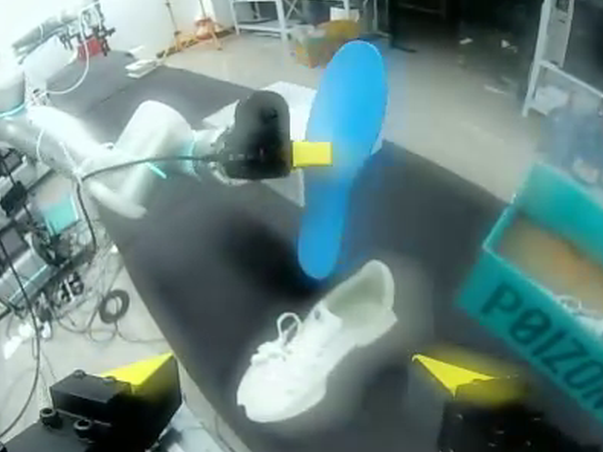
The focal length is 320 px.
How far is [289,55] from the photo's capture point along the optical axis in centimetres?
352.6

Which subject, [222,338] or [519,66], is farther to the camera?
[519,66]

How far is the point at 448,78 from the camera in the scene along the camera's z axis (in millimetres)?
2749

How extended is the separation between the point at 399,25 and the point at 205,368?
4.421m

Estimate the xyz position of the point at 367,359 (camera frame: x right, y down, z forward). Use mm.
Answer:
(102, 206, 462)

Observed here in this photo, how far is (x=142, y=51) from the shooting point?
3760mm

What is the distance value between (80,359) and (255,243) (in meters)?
1.374

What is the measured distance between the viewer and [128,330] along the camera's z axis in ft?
4.480

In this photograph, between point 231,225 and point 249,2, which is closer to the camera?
point 231,225

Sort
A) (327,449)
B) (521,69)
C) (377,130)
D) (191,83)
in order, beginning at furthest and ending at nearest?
(521,69), (191,83), (327,449), (377,130)

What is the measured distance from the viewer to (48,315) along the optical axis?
1427 mm

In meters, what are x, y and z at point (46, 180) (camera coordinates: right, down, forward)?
(-2.505, -0.485, 2.432)

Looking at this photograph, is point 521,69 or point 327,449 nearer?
point 327,449

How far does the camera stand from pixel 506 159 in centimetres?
189.4

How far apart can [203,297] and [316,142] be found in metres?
0.391

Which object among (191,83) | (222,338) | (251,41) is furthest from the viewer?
(251,41)

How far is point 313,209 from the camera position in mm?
348

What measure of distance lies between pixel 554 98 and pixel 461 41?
2190 millimetres

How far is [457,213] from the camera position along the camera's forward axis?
0.631 m

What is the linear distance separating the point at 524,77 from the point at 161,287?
13.089ft

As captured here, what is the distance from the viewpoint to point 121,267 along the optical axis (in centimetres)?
165.1

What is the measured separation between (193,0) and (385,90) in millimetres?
5100

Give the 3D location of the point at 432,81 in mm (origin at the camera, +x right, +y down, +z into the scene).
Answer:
(1260, -1405, 2712)
